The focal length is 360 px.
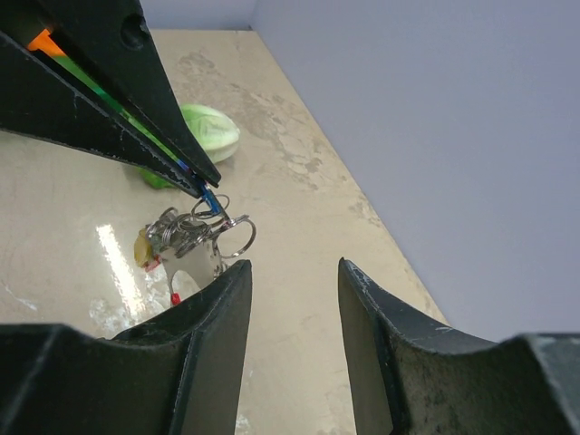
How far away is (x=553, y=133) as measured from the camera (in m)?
0.462

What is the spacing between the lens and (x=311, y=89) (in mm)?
783

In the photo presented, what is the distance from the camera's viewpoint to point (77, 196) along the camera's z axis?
1.657 ft

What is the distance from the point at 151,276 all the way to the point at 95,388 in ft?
1.608

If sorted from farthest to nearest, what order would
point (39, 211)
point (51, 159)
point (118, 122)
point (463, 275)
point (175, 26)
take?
point (175, 26) > point (463, 275) > point (51, 159) > point (39, 211) > point (118, 122)

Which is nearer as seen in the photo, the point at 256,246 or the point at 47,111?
the point at 47,111

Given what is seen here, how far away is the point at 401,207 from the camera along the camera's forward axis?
2.250 ft

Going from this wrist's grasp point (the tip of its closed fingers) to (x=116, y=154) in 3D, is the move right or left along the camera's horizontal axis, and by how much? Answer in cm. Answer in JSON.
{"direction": "left", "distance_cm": 5.4}

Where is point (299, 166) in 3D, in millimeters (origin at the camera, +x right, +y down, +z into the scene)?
(5, -112, 709)

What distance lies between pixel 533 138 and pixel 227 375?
0.537 m

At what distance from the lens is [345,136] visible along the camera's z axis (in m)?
0.744

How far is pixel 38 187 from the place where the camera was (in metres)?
0.489

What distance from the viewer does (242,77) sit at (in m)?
0.765

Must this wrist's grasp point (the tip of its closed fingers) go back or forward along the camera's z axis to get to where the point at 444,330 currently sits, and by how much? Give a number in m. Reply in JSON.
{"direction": "back", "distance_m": 0.074}

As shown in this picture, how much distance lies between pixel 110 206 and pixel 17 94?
490mm

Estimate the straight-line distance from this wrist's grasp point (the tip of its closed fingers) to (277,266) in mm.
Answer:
436

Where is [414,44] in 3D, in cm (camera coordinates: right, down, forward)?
(19.1, -28.9, 57.4)

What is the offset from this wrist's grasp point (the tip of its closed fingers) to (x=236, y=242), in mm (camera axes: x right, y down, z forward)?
(-95, 13, 423)

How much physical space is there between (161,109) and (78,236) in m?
0.452

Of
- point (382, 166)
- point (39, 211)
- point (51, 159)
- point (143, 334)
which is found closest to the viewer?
point (143, 334)

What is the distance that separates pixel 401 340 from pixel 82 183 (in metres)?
0.566

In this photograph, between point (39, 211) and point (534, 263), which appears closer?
point (39, 211)

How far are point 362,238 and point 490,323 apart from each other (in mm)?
263

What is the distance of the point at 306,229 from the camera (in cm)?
64.1

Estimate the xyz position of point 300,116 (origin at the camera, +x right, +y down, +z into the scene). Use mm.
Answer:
(7, -234, 783)

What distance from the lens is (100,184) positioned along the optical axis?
52.7cm

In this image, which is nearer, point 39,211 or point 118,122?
point 118,122
